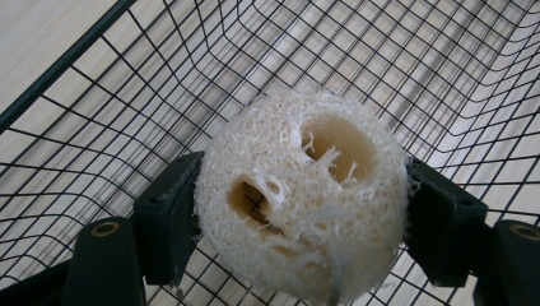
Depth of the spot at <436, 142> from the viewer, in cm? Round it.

17 cm

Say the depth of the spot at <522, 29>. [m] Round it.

0.18 m

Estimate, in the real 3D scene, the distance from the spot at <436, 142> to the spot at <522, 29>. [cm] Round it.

10 cm

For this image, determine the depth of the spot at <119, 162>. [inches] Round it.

6 in

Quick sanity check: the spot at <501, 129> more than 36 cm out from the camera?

no

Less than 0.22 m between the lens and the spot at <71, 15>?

yes

